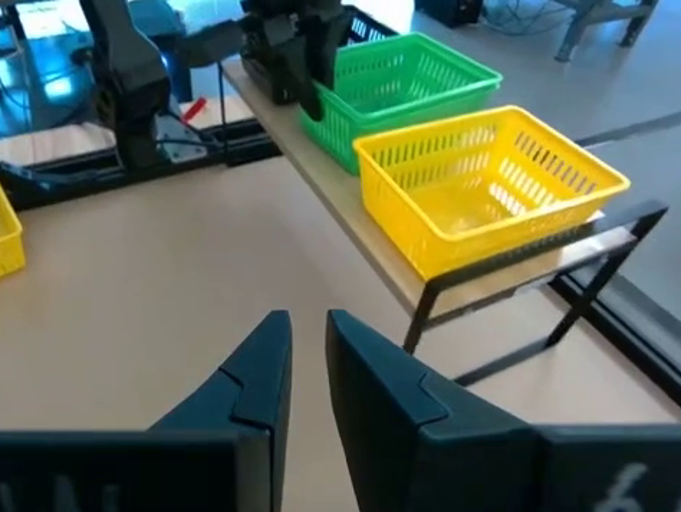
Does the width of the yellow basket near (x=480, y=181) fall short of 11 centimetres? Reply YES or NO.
NO

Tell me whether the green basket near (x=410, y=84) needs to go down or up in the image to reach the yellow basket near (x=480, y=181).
down

